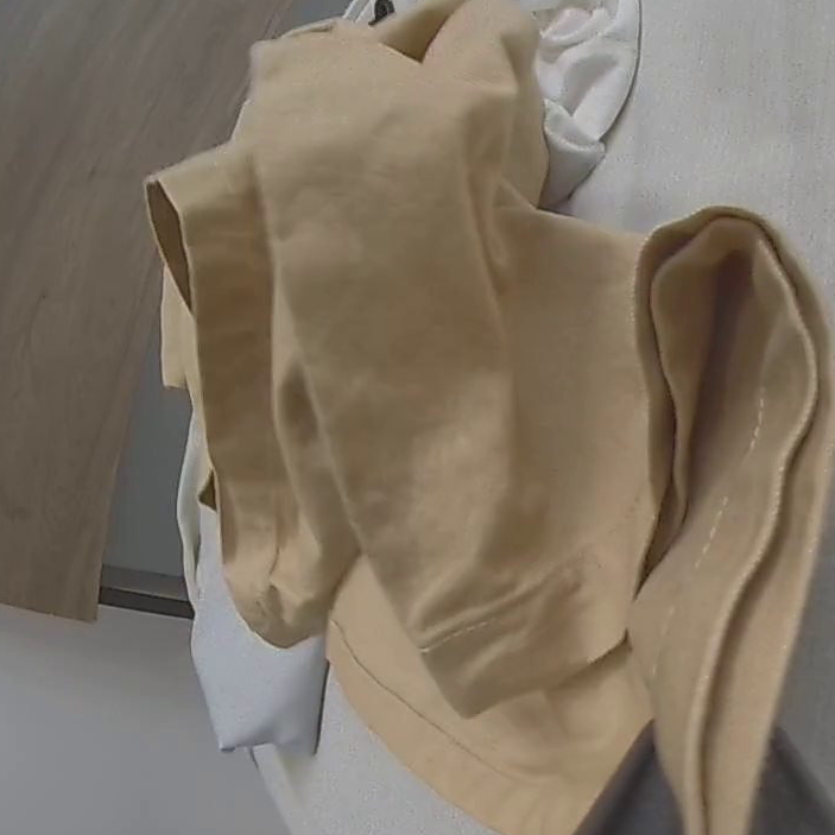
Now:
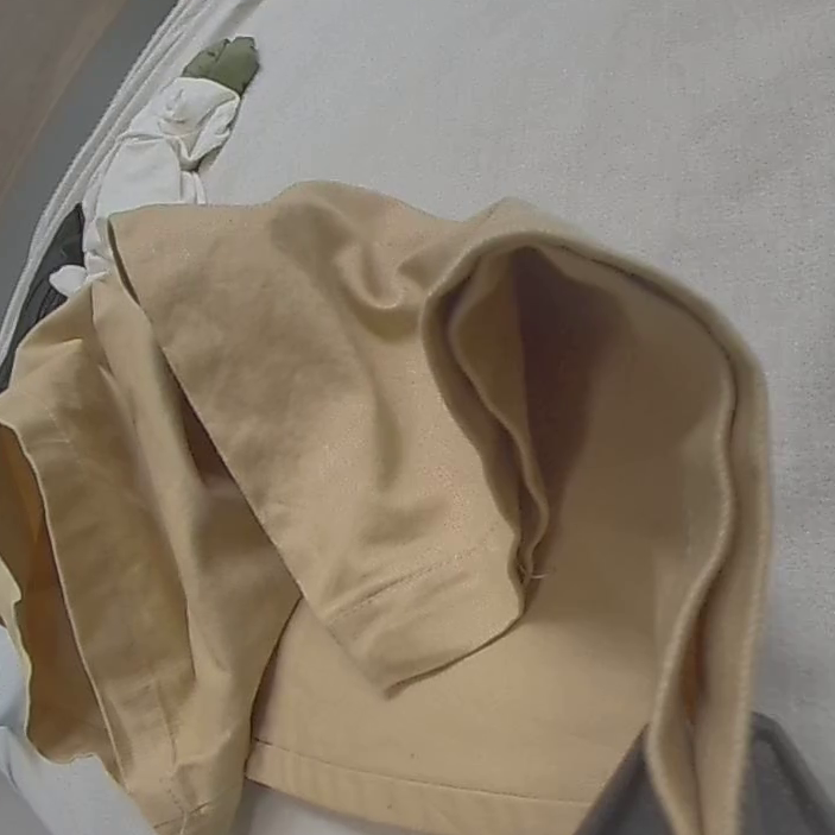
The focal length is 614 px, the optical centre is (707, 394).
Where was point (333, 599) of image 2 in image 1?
moved
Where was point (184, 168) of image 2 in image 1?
out of view
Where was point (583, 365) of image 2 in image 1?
moved
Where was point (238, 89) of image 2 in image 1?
out of view
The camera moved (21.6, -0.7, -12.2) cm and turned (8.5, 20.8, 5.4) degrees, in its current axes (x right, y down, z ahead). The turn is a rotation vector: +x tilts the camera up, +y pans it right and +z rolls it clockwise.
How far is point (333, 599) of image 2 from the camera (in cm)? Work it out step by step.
Match in image 1: it moved, so can't triangulate
Depth by eye ≈ 13.7 cm
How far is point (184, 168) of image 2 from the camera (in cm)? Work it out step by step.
Match in image 1: out of view, so can't triangulate
Depth by eye ≈ 35.1 cm
